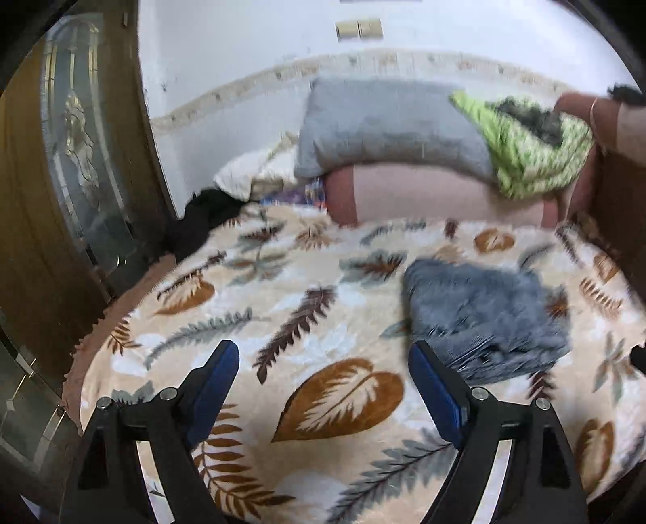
How far from the camera would you say pixel (416, 400) is?
A: 13.7 centimetres
B: 25.5 centimetres
C: 47.7 centimetres
D: 7.3 centimetres
B
Depth reading at pixel (279, 382)?
A: 30.3 centimetres
B: 20.9 centimetres
A
Farther one, pixel (297, 122) or pixel (530, 254)?
A: pixel (297, 122)
B: pixel (530, 254)
A
What's the distance from my viewpoint to pixel (308, 125)?
A: 64.7 centimetres
B: 37.7 centimetres
A
